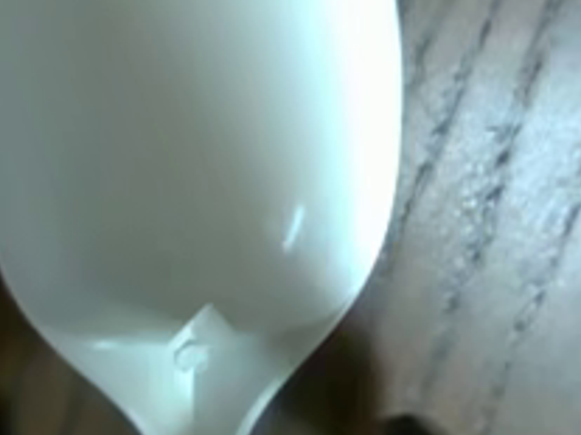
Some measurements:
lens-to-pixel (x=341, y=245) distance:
8 cm
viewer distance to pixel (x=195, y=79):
7 cm
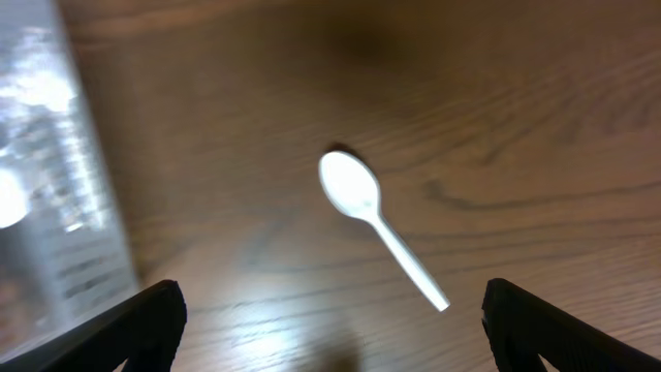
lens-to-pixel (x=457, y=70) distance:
29 cm
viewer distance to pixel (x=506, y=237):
29 cm
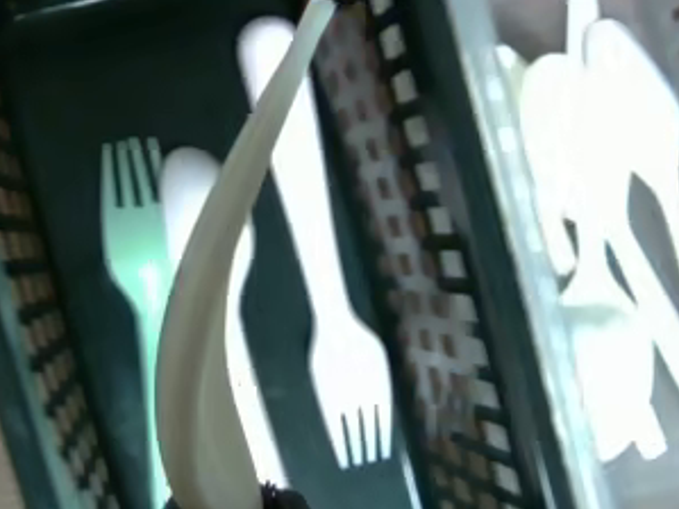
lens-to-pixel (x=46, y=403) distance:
17 cm
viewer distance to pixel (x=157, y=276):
24 cm
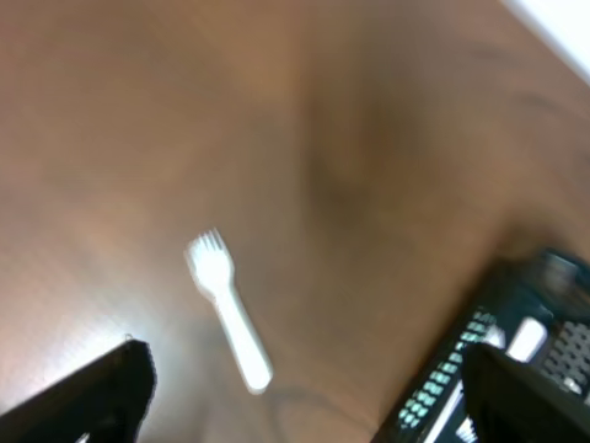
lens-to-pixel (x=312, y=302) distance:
42 cm
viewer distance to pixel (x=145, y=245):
39 cm
